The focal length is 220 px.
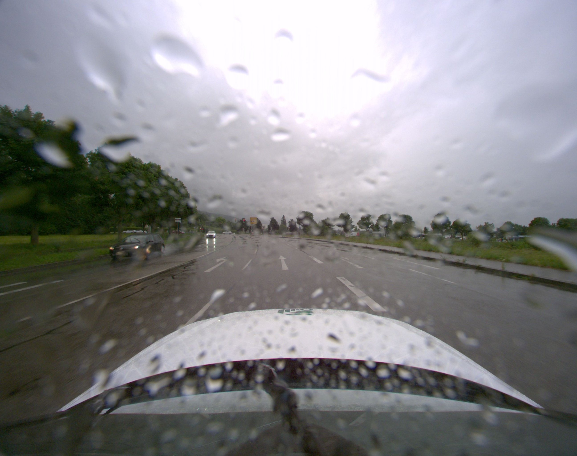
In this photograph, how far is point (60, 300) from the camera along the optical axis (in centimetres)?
527

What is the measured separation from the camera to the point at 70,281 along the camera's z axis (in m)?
7.31

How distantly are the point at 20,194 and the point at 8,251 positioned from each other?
3947 mm

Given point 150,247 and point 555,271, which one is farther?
point 150,247

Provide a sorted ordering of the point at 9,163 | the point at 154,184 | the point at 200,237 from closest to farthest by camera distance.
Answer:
the point at 9,163
the point at 154,184
the point at 200,237

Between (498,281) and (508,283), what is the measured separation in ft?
0.97

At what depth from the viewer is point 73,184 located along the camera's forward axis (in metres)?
16.8

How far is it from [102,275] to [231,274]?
17.0 feet

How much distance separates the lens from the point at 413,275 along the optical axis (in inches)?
301

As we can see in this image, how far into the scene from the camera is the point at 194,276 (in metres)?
7.82

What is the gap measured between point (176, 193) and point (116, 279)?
31936 mm

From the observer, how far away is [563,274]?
778cm

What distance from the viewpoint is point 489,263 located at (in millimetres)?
10237

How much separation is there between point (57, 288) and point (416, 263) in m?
14.2

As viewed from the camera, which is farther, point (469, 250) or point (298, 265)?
point (469, 250)

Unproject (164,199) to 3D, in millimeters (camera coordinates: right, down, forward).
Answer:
(-19437, -4024, 32746)

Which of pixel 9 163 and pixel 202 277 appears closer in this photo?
pixel 202 277

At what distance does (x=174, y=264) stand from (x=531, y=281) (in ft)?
47.2

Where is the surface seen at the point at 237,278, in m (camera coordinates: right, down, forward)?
(-1.88, 1.73, 7.37)

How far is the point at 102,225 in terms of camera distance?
2740 inches

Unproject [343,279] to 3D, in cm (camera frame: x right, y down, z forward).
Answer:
(162, 165, 687)

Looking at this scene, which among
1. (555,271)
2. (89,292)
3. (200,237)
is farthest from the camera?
(200,237)

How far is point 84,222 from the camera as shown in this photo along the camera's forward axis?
6372 centimetres
